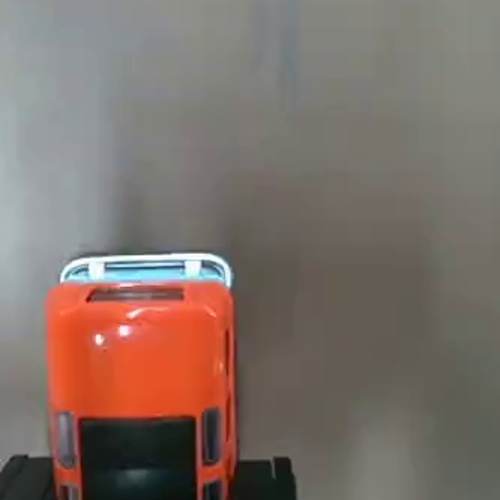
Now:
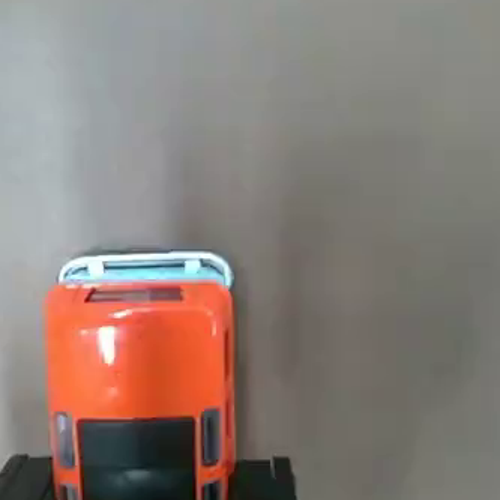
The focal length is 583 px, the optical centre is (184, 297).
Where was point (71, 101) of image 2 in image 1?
out of view
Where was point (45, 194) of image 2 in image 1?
out of view
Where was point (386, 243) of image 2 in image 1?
out of view
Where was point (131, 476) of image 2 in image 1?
moved
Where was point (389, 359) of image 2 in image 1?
out of view
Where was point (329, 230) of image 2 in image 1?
out of view
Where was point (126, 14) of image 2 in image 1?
out of view
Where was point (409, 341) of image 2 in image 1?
out of view
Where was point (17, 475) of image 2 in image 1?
on the gripper
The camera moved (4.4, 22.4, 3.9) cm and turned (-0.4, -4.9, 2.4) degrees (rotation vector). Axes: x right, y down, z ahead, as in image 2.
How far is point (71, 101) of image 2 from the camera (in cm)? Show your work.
Match in image 1: out of view, so can't triangulate
Depth by eye: about 16.9 cm
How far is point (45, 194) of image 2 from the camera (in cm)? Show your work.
Match in image 1: out of view, so can't triangulate
Depth by eye: about 17.3 cm
